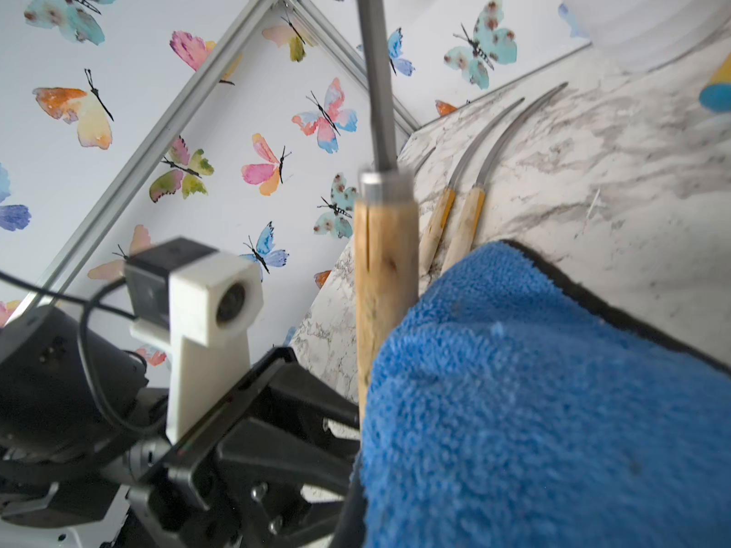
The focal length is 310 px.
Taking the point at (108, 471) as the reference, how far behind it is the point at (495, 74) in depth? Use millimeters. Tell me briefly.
Around 354 mm deeper.

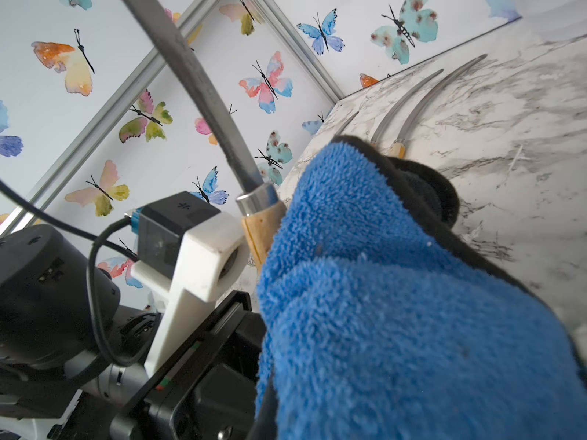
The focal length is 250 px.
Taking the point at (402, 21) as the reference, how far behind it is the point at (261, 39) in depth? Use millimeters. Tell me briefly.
Around 180 mm deeper.

